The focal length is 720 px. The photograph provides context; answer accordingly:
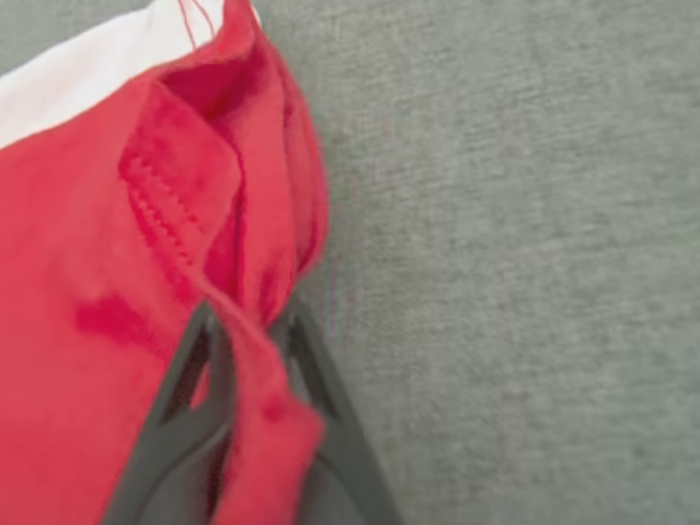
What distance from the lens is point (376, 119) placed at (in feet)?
0.516

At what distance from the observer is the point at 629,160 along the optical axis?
0.138 metres

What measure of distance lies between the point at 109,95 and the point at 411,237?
0.266ft

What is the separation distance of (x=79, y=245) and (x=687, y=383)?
0.108 meters

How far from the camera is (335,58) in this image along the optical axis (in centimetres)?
17.0

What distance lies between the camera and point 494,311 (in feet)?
0.424

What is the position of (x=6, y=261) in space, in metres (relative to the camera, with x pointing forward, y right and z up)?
(0.151, -0.076, 0.000)

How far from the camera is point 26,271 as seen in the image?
0.148 meters

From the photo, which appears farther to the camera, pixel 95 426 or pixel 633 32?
pixel 633 32

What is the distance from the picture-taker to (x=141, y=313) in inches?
5.00

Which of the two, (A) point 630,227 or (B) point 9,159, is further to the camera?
(B) point 9,159

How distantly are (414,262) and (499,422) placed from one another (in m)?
0.033

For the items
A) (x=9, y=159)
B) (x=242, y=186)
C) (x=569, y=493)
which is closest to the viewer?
(x=569, y=493)

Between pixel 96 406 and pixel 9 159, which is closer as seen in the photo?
pixel 96 406

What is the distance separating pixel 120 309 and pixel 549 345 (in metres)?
0.075

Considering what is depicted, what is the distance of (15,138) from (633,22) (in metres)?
0.143

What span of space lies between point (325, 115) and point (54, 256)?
0.067 meters

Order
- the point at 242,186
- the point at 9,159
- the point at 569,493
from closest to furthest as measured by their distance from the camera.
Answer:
the point at 569,493 < the point at 242,186 < the point at 9,159

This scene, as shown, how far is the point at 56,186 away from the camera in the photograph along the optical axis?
156mm

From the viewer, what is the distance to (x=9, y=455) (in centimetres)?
12.6

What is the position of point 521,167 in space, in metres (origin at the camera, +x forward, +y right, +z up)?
(0.142, 0.032, 0.018)

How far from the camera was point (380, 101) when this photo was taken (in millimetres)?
160

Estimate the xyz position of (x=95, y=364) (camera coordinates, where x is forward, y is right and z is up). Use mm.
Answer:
(131, -48, -20)
